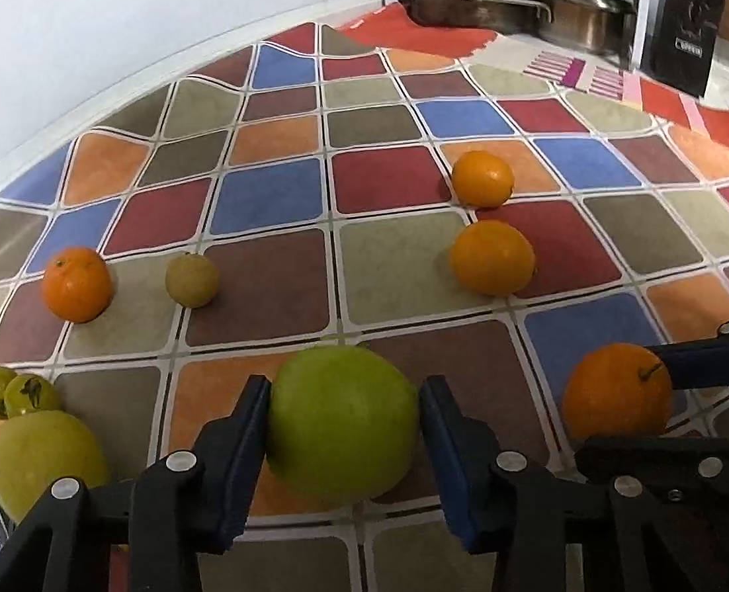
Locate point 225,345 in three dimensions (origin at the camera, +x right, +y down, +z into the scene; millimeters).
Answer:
(-61, 22, 172)

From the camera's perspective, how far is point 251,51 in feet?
1.214

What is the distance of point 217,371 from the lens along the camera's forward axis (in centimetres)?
16.4

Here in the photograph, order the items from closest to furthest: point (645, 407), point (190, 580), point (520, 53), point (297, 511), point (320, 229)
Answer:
point (190, 580) < point (645, 407) < point (297, 511) < point (320, 229) < point (520, 53)

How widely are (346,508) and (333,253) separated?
0.125m

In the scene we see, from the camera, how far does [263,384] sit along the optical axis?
0.112 metres

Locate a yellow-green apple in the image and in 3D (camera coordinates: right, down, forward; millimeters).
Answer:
(46, 461), at (-103, 56, 95)

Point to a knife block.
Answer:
(688, 24)

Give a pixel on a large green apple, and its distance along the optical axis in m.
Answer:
(344, 421), 0.099 m

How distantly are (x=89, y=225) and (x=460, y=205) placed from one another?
255 millimetres

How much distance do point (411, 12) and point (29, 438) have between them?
0.680 metres

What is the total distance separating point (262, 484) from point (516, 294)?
0.136 m

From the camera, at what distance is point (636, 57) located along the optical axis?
389 mm

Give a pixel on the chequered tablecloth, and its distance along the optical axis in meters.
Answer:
(284, 203), 0.238 meters

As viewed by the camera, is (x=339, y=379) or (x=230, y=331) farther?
(x=230, y=331)

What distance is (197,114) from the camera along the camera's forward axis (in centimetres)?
33.2

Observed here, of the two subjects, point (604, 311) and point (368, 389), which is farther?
point (604, 311)

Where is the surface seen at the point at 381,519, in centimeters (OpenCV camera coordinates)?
(0.6, 7.5, 12.2)

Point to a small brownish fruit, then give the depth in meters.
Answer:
(192,280), 0.175 meters

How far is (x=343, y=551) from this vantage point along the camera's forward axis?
0.378ft

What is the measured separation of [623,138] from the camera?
28.0cm

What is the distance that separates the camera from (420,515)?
0.122m
